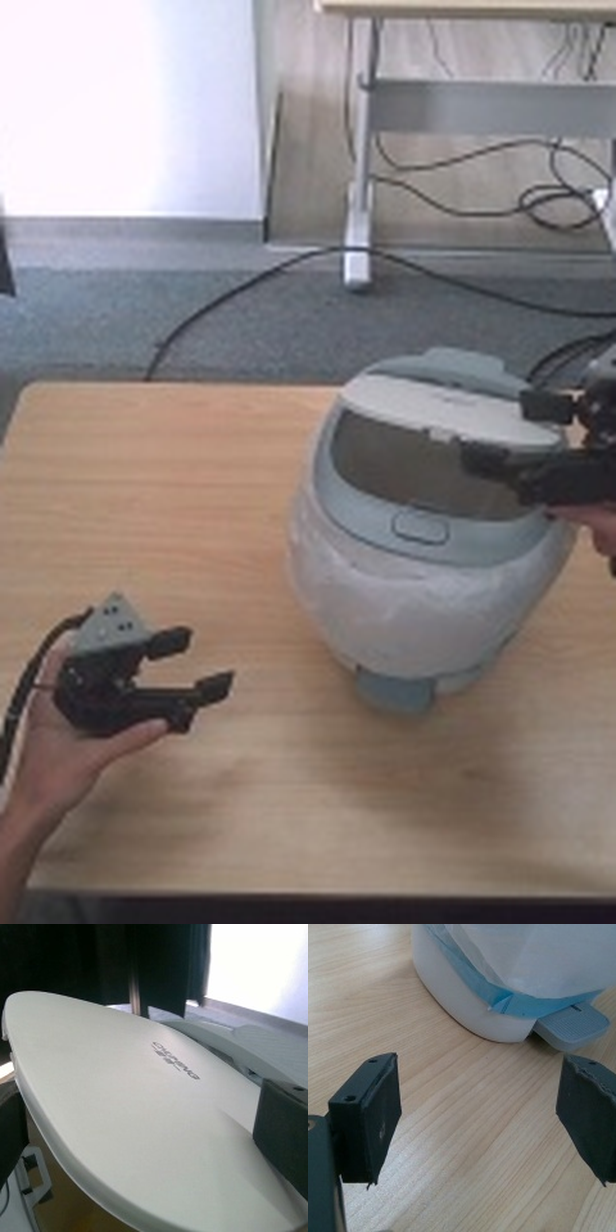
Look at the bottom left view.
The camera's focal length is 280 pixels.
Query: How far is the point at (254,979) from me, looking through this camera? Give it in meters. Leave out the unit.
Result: 1.697
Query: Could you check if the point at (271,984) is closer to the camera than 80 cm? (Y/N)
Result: N
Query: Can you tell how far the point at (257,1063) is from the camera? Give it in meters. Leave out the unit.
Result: 0.187
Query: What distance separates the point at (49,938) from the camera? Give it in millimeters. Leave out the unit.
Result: 1209
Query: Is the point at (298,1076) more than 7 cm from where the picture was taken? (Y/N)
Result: Y
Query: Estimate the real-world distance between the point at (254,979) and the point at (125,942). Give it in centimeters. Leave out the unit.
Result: 77.6
